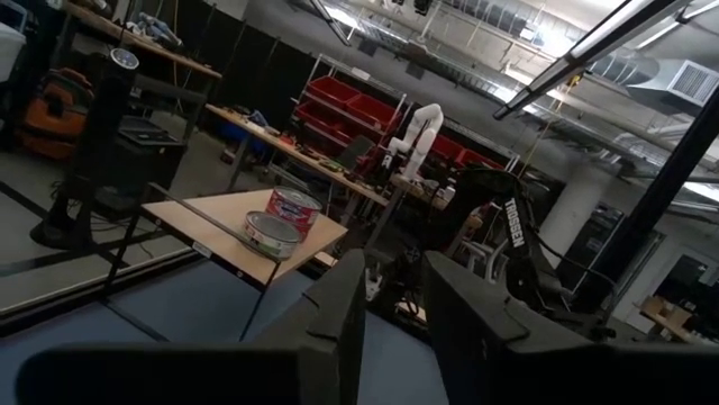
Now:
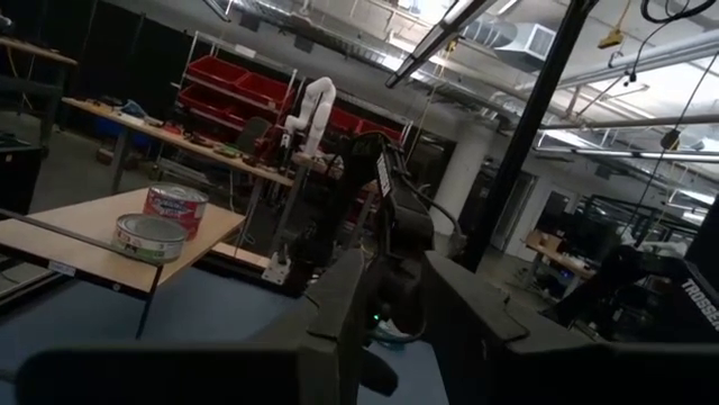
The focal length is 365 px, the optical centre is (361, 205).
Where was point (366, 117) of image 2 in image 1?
[470, 147]
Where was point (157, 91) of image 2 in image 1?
[279, 105]
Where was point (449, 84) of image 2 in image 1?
[566, 121]
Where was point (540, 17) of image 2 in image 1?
[694, 53]
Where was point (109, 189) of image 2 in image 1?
[227, 186]
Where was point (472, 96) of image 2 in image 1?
[592, 135]
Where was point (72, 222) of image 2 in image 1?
[211, 210]
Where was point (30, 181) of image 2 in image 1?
[172, 171]
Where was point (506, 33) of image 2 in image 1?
[644, 69]
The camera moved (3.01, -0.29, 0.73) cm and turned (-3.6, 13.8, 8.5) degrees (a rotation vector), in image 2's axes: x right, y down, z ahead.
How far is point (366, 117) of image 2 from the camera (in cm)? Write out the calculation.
In image 1: (470, 147)
Lens distortion: small
With the camera's turn undone = (470, 147) rotated by (3.6, -13.8, -8.5) degrees = (369, 117)
Parallax in x = 369 - 366 = 3 px, too small to triangulate
Depth by eye ≈ 469.2 cm
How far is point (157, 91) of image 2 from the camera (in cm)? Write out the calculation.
In image 1: (279, 105)
Lens distortion: small
With the camera's turn undone = (279, 105) rotated by (3.6, -13.8, -8.5) degrees = (159, 91)
Parallax in x = 159 - 157 = 2 px, too small to triangulate
Depth by eye ≈ 381.8 cm
